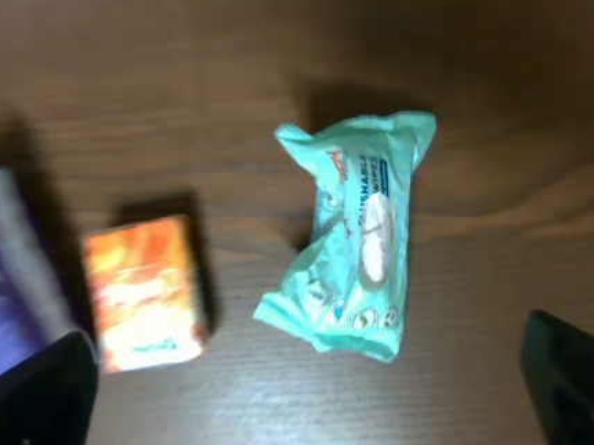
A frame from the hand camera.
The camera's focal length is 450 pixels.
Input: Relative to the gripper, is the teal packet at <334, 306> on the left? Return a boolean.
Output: false
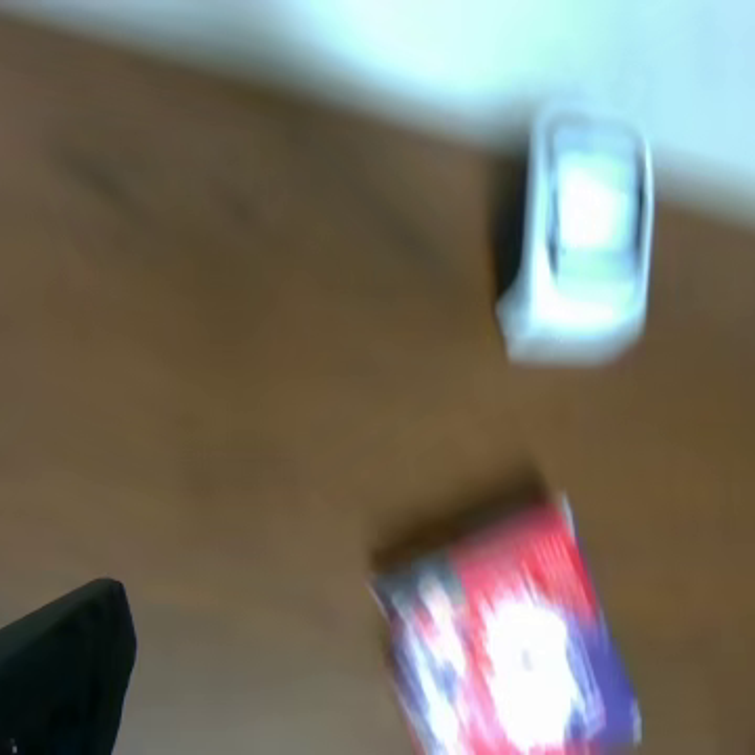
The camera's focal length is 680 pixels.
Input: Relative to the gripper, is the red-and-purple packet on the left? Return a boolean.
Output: false
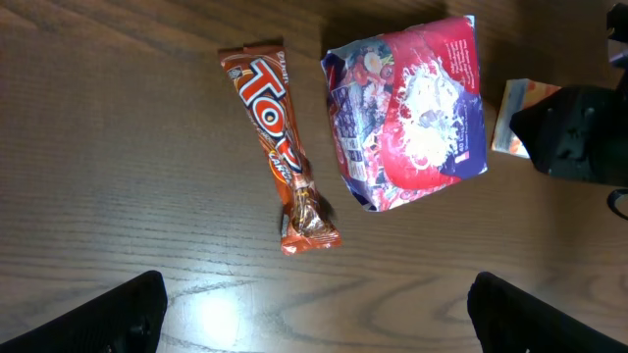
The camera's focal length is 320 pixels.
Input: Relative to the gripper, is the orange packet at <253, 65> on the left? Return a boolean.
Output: true
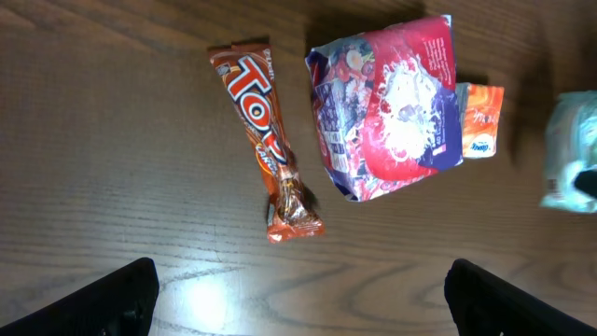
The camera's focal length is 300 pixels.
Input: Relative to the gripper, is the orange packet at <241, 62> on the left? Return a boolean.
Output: true
